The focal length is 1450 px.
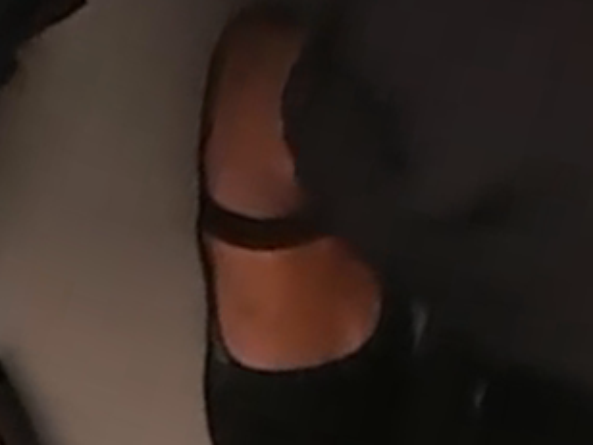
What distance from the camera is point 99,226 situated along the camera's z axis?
27.68 inches

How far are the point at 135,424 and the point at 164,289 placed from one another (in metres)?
0.07

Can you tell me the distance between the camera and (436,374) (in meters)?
0.68

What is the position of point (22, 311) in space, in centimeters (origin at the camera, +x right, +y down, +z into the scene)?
(-13.2, 4.3, 69.1)

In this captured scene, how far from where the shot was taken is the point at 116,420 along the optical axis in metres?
0.68

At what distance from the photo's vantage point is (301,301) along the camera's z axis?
649 millimetres

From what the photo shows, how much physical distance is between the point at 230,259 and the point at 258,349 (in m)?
0.04

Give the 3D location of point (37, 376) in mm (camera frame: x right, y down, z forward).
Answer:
(-123, 74, 683)

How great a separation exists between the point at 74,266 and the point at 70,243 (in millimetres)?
12

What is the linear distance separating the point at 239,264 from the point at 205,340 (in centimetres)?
5.4

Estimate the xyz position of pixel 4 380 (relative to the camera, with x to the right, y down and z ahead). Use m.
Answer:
(-0.139, 0.075, 0.681)

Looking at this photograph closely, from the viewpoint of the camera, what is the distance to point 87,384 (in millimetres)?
684

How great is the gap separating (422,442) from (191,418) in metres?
0.11

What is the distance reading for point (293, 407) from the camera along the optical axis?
682 millimetres

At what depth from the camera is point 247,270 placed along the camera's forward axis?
652 mm

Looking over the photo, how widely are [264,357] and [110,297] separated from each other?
0.09 meters

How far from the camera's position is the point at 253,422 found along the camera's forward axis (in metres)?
0.68

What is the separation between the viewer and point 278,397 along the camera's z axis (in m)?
0.68
